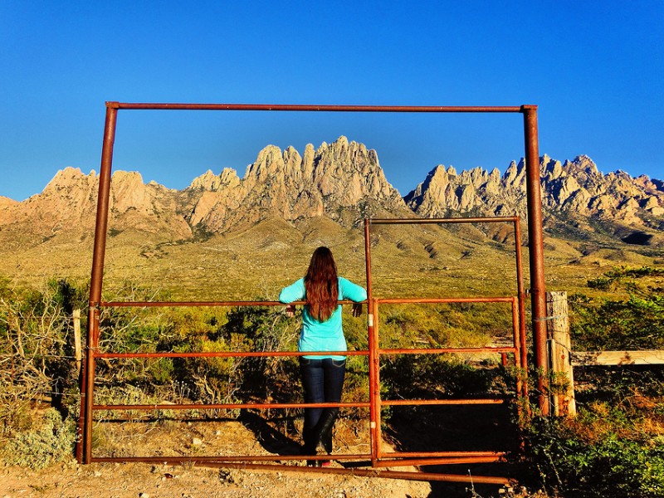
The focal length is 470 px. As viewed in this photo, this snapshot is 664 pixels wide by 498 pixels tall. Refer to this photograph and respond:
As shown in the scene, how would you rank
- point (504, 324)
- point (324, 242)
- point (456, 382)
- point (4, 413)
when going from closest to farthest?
point (4, 413) < point (456, 382) < point (504, 324) < point (324, 242)

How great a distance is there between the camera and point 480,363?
30.8 ft

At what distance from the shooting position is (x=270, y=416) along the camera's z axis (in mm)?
5828

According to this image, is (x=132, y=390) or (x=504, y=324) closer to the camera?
(x=132, y=390)

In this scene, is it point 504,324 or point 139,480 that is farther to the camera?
point 504,324

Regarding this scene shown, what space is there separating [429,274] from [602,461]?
5202cm

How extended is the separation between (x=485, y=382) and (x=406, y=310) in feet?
30.7

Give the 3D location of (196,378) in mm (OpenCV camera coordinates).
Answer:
(-1794, 1717, 6211)

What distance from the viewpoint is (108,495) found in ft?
11.6

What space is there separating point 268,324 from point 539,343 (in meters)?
4.16

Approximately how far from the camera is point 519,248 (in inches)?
161

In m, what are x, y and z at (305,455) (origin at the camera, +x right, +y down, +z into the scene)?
(-0.23, 1.85, 4.21)

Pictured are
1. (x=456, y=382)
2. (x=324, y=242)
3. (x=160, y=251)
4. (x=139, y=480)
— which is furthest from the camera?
(x=324, y=242)

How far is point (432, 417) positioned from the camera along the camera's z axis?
6398 mm

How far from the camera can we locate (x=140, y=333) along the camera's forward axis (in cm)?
666

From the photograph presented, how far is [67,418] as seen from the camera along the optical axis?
458cm

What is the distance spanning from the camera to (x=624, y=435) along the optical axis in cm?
376

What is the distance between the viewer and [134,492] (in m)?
3.59

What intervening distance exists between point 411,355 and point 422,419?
98 centimetres

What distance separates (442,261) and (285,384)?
6913cm

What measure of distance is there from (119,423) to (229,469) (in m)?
1.82

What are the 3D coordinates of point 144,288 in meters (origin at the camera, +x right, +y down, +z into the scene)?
(-3.27, 0.69, 8.17)
